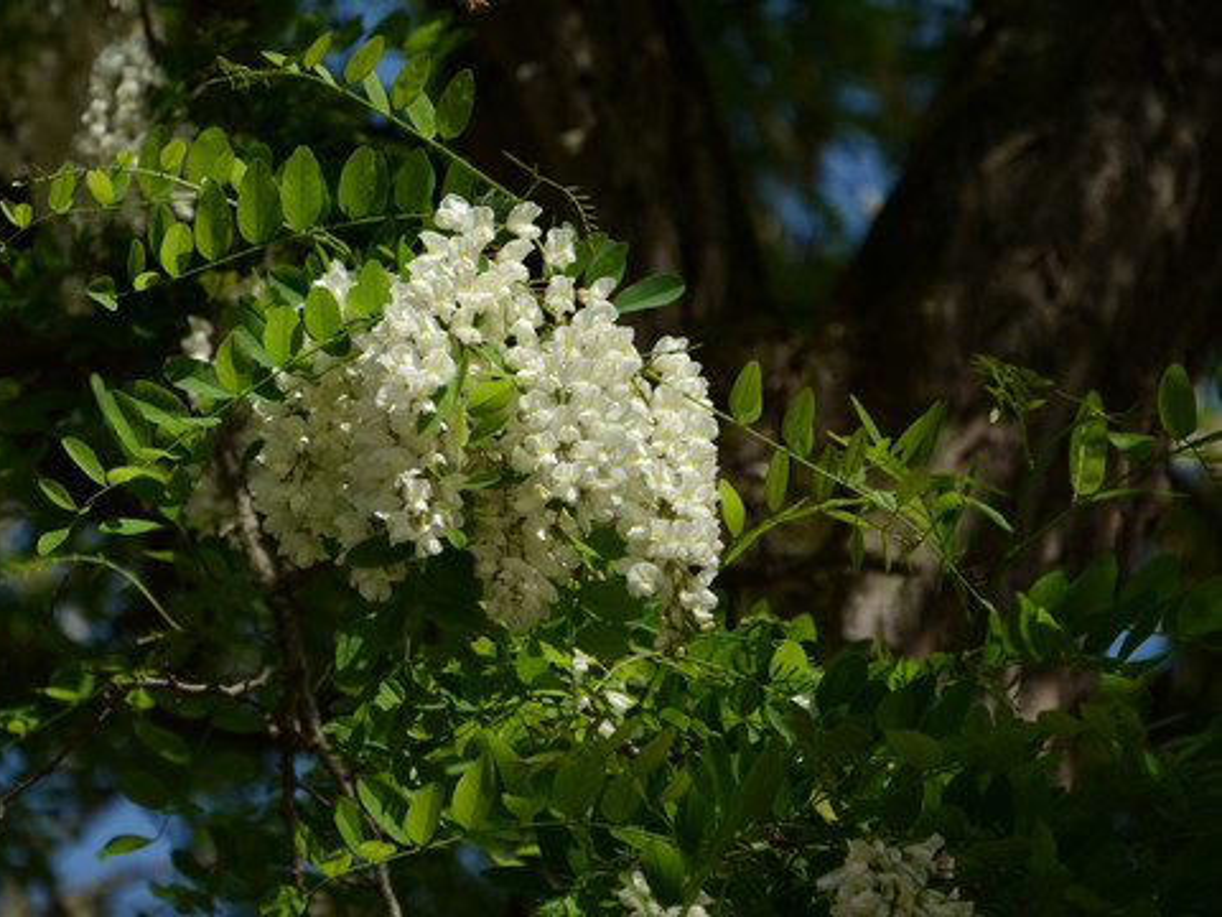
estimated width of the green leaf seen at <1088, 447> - 0.015 m
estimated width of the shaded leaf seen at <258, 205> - 0.017 m
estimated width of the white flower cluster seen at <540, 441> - 0.174 m
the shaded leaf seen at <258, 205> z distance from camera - 0.948 m
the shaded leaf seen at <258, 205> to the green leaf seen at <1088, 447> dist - 0.365 m
